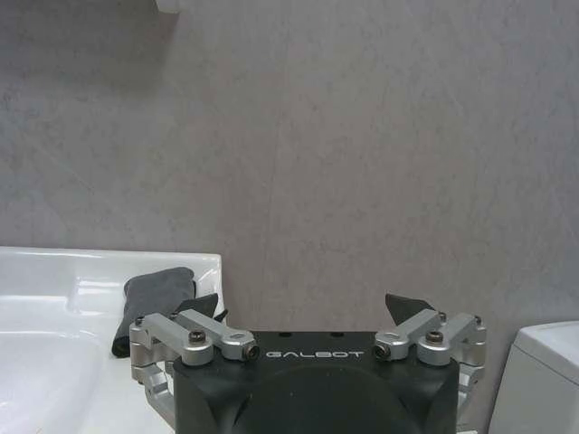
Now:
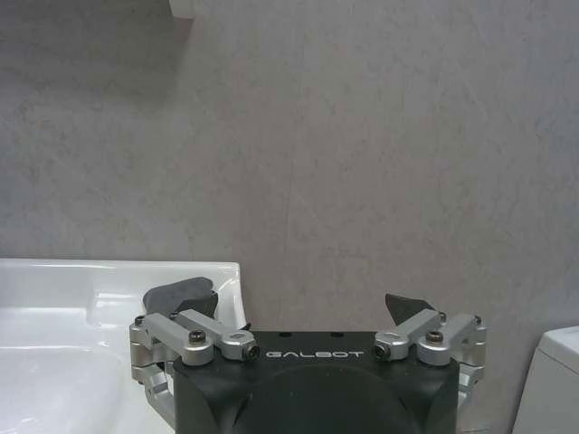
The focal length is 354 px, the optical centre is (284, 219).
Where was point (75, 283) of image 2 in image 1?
[56, 271]
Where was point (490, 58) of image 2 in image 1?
[468, 60]
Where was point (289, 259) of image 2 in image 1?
[270, 253]
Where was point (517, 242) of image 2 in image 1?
[494, 240]
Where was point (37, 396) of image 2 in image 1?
[14, 381]
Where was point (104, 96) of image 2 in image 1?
[89, 86]
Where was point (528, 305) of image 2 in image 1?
[505, 302]
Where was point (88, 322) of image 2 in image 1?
[69, 309]
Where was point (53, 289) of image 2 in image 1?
[34, 277]
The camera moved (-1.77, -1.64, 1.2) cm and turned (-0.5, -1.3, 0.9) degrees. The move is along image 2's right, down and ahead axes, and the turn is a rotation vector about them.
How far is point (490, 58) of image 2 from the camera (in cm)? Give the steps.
Match in image 1: (468, 60)
Lens distortion: small
Corrected for the turn = (468, 60) rotated by (0.5, 1.3, -0.9) degrees = (476, 51)
Shift in x = 476 - 490 = -14 px
Pixels from centre = 476 - 284 = 192 px
Depth = (focal length * move right - pixels from centre * move ahead) / shift = (354 * (-1.77) - 192 * 1.2) / (-14) = (-626.58 - 230.4) / (-14) = -856.98 / (-14) = 61.2 cm
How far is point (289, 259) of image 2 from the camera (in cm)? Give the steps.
Match in image 1: (270, 253)
Lens distortion: small
Corrected for the turn = (270, 253) rotated by (0.5, 1.3, -0.9) degrees = (279, 250)
Shift in x = 279 - 289 = -10 px
Pixels from centre = 279 - 284 = -5 px
Depth = (focal length * move right - pixels from centre * move ahead) / shift = (354 * (-1.77) - (-5) * 1.2) / (-10) = (-626.58 - (-6)) / (-10) = -620.58 / (-10) = 62.1 cm
